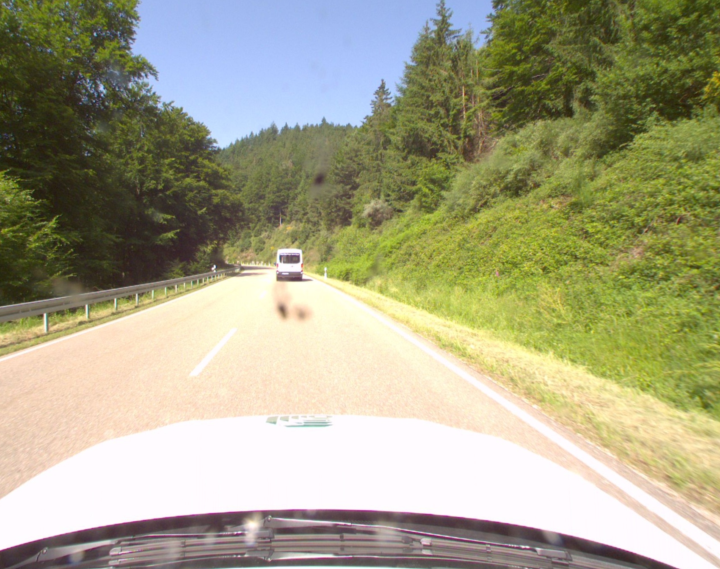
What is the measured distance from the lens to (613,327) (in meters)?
8.11

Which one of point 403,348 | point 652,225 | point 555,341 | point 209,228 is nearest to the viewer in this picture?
point 403,348

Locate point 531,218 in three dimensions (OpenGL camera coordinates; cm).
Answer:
(625, 251, -1665)

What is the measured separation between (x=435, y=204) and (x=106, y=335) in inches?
1192

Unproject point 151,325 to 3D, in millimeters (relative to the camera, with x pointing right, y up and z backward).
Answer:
(-5245, -1031, -9647)

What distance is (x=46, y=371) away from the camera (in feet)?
17.7

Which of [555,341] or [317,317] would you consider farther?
[317,317]

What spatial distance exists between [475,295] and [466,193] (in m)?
13.1

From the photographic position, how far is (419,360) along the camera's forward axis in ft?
21.2

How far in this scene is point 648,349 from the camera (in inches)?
289

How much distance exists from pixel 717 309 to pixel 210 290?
65.6ft

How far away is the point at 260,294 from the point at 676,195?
14.7 metres

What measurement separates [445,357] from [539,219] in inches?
446

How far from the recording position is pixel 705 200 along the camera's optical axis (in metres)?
9.53

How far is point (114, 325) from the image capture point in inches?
385

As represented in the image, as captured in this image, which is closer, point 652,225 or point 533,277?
point 652,225

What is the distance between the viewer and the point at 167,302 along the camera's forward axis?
51.5 feet

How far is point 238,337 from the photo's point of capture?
8.21 m

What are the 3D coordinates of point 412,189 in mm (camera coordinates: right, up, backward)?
(4701, 9084, -40214)

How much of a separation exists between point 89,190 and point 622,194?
102 feet

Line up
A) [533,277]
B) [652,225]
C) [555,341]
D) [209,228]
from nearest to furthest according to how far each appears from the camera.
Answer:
1. [555,341]
2. [652,225]
3. [533,277]
4. [209,228]

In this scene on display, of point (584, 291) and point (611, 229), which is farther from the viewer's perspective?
point (611, 229)

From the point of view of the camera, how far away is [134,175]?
48.1 meters
